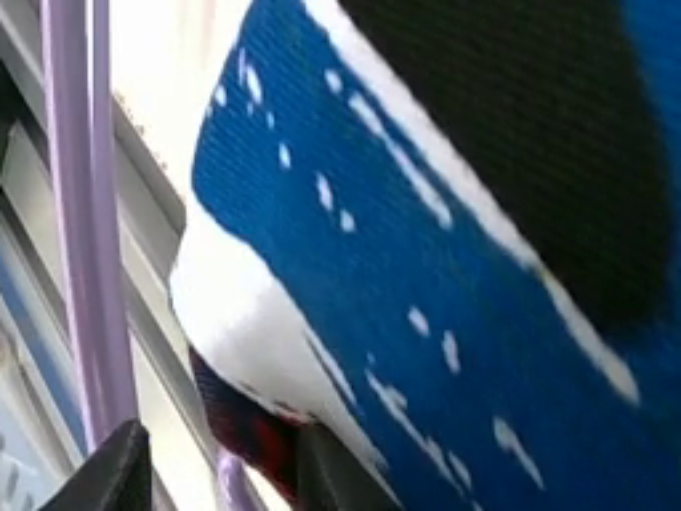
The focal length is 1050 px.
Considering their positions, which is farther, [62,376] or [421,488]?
[62,376]

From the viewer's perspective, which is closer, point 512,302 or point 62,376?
point 512,302

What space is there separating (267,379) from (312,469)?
1.2 cm

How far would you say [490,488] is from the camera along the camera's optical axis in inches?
3.59

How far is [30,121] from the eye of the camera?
25.9cm

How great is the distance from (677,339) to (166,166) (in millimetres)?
152

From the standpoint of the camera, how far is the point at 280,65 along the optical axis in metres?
0.097

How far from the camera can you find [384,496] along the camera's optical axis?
0.114 m

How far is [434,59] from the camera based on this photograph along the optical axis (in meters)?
0.083

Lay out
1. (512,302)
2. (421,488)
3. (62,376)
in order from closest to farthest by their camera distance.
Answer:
(512,302) < (421,488) < (62,376)

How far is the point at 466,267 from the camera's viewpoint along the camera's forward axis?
85mm

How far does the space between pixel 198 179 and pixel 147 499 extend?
0.141 ft

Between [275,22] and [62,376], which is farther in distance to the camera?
[62,376]

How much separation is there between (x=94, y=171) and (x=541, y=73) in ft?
0.399

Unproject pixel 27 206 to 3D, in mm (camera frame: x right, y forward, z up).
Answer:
(-80, 262, 13)

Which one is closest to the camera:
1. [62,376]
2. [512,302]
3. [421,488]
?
[512,302]

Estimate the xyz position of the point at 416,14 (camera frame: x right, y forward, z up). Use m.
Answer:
(0.006, 0.084, 0.019)

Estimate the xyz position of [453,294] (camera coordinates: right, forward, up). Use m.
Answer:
(0.009, 0.087, -0.003)

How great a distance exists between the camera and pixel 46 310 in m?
0.260

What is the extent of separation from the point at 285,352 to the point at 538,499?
0.040 meters

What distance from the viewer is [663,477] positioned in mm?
74

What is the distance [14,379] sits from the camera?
0.934ft

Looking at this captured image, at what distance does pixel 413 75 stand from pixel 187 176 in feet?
0.406
